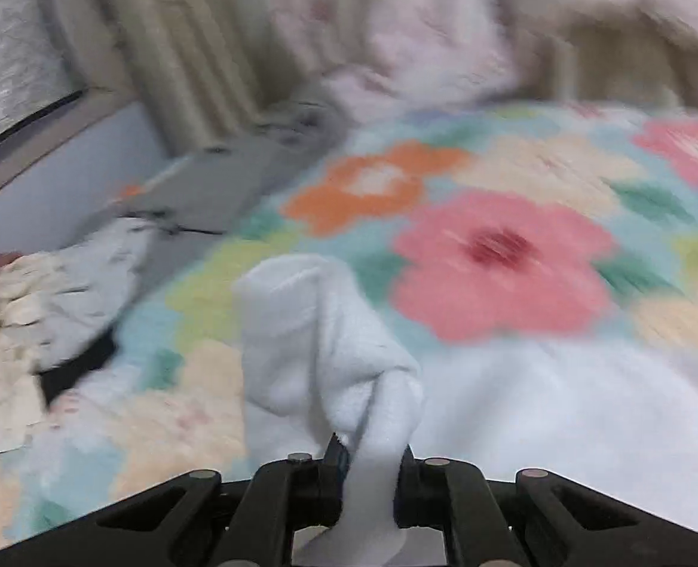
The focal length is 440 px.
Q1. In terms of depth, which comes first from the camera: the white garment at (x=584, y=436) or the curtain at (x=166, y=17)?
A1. The white garment.

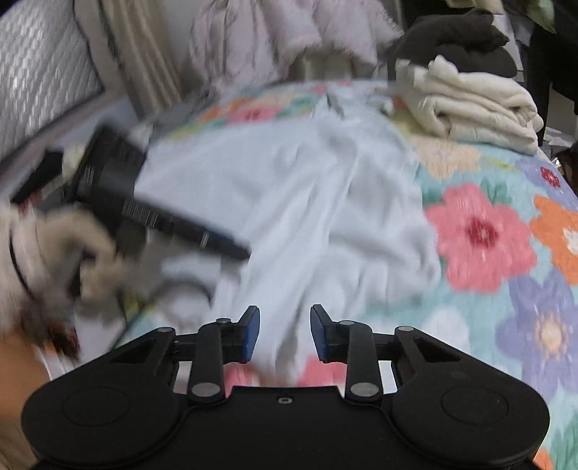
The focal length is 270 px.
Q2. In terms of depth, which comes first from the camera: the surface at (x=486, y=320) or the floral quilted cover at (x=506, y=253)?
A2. The surface at (x=486, y=320).

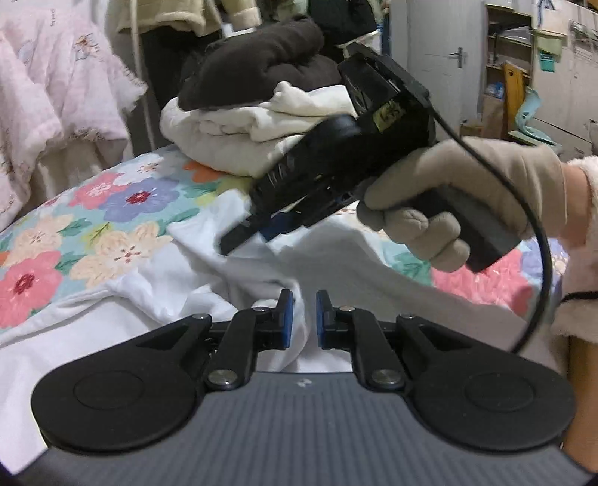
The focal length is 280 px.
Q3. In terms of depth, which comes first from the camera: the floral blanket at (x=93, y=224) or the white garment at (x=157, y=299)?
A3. The white garment.

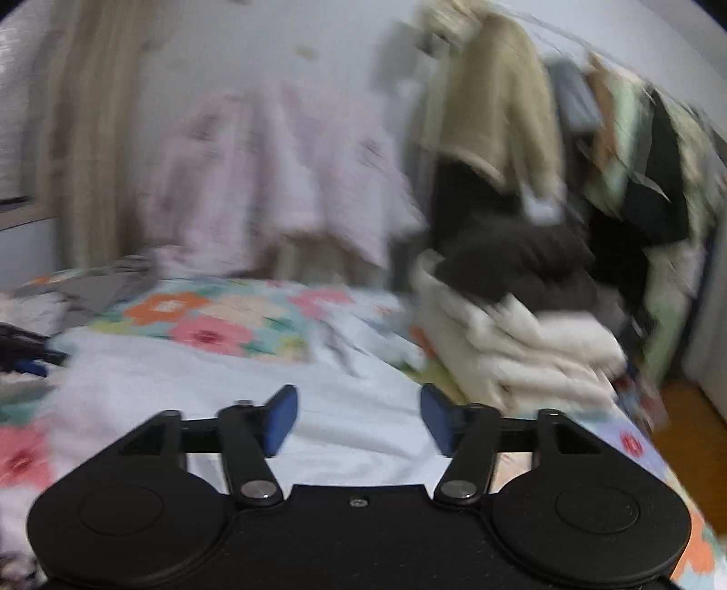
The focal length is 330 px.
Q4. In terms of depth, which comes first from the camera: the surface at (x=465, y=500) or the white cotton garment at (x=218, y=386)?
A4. The surface at (x=465, y=500).

